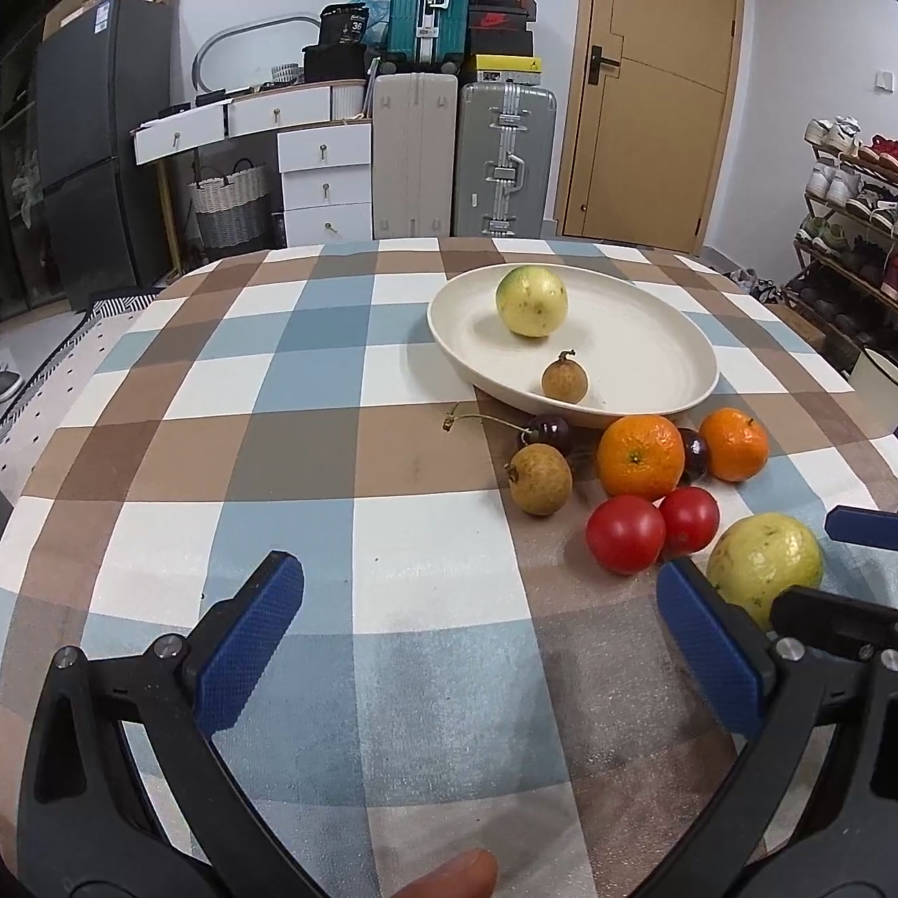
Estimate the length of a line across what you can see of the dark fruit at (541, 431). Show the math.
Real size ≈ 2.9 cm
Edge pixels: (524, 428), (572, 437)
Apparent size = √((572 − 524)² + (437 − 428)²) = 49 px
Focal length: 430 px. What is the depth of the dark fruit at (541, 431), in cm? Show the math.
Distance = focal length × real size / apparent size = 430 × 2.9 / 49 = 25.4 cm
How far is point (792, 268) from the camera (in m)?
1.82
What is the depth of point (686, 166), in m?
2.14
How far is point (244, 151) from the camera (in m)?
1.53
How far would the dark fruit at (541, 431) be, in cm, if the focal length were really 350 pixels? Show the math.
Distance = focal length × real size / apparent size = 350 × 2.9 / 49 = 20.7 cm
